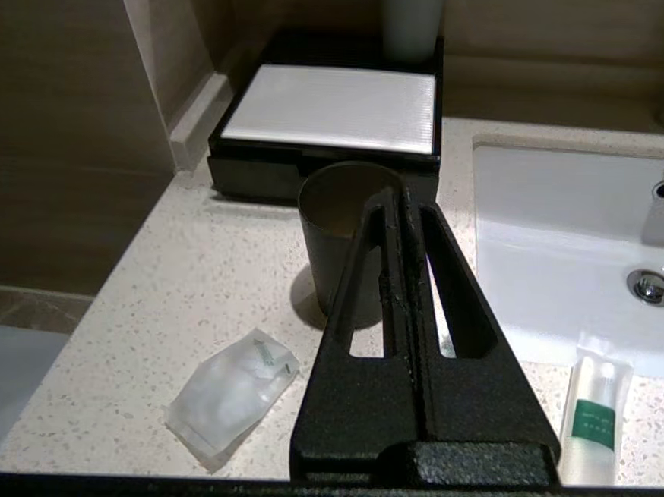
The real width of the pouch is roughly 5.7 cm.
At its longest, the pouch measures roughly 8.9 cm.
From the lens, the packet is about 31.5 cm away.
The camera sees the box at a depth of 48.2 cm.
